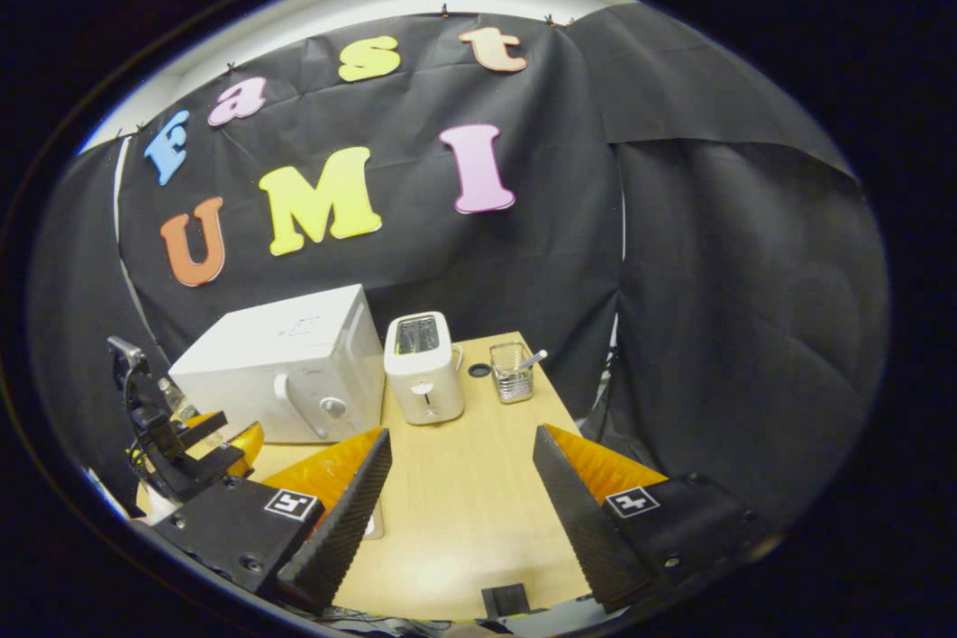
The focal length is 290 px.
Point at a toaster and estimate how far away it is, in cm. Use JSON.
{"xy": [423, 367], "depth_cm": 47.6}
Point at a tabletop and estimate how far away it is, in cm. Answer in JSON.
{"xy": [466, 513], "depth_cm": 34.4}
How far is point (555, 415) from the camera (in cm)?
51.0
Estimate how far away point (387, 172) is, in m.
0.70
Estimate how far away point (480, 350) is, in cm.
78.9
